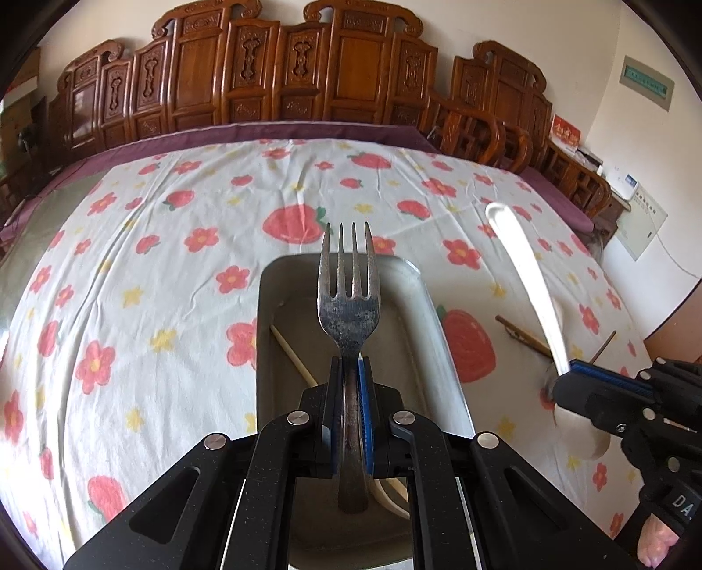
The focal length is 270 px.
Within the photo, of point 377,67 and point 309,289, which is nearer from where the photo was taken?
point 309,289

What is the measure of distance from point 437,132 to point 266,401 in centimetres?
114.3

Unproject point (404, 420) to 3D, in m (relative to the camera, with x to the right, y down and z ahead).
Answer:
(0.017, 0.038, 0.077)

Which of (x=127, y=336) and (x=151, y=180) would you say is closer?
(x=127, y=336)

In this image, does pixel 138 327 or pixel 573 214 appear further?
pixel 573 214

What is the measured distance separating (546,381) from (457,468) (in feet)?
0.749

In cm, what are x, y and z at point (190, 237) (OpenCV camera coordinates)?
(-18.8, -7.1, 27.2)

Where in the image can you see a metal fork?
(349, 303)

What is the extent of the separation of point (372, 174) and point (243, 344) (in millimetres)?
352

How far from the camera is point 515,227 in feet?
0.338

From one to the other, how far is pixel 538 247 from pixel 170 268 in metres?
0.538

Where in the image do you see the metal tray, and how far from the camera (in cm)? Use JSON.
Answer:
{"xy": [439, 351], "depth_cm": 17.5}

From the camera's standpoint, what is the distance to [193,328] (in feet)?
0.673

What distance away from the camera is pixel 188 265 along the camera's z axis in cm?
24.6

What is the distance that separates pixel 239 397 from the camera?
7.01 inches

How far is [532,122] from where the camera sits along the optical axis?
3.321 ft

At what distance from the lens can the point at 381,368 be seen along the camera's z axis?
0.210 metres

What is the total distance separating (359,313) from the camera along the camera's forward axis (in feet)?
0.377

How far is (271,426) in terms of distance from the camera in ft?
0.244
